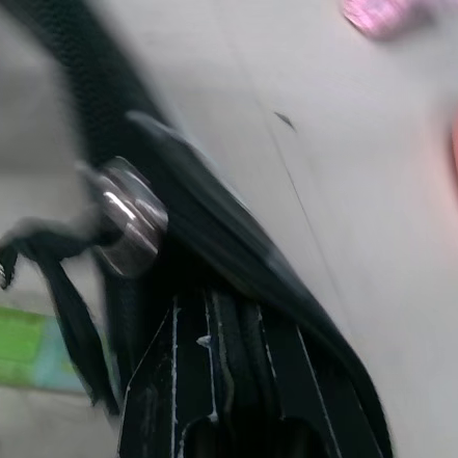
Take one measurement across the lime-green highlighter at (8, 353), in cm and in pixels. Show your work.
True span ≈ 2.6 cm
Edges: (4, 383), (15, 309)
Span in the image = √((15 - 4)² + (383 - 309)²) = 75 px
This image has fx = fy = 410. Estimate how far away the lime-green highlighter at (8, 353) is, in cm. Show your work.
Distance = focal length × true span / span in the image = 410 × 2.6 / 75 = 14.2 cm
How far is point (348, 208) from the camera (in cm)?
25.5
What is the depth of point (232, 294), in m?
0.07
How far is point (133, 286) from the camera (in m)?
0.08
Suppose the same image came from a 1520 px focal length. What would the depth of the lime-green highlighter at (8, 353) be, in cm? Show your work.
Distance = focal length × true span / span in the image = 1520 × 2.6 / 75 = 52.7 cm
